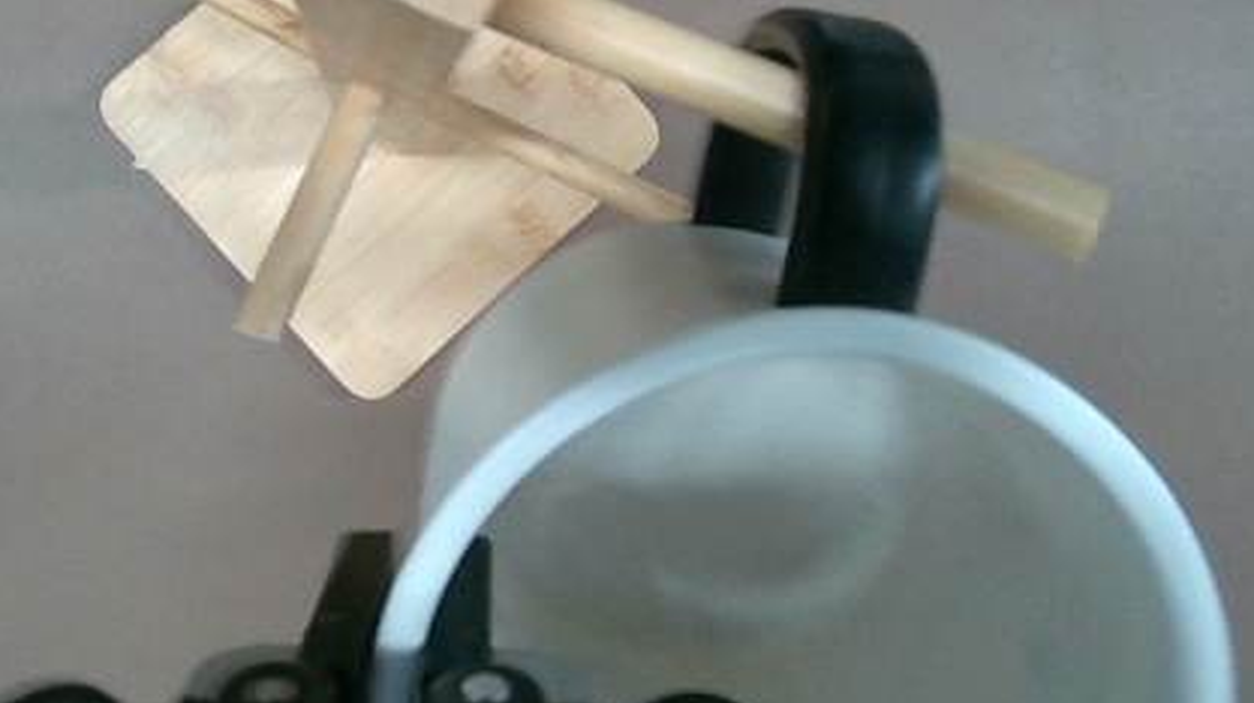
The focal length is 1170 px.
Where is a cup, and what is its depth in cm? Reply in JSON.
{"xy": [777, 491], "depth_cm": 18.2}
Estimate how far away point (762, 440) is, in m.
0.18
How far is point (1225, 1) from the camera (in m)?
0.50
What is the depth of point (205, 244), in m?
0.46
